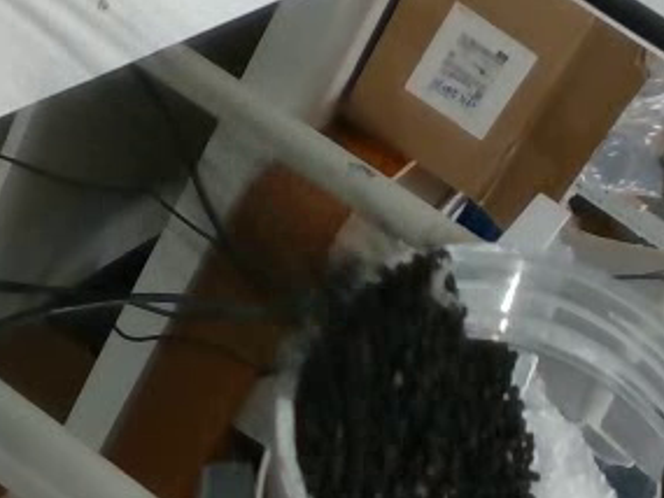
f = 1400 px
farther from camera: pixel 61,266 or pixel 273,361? Pixel 61,266.
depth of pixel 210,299 142 cm.
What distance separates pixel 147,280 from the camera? 144 cm.
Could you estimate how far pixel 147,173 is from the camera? 184 cm.
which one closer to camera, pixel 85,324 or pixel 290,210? Pixel 290,210.
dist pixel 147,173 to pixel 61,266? 17 cm.
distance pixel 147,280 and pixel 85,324 35 cm.
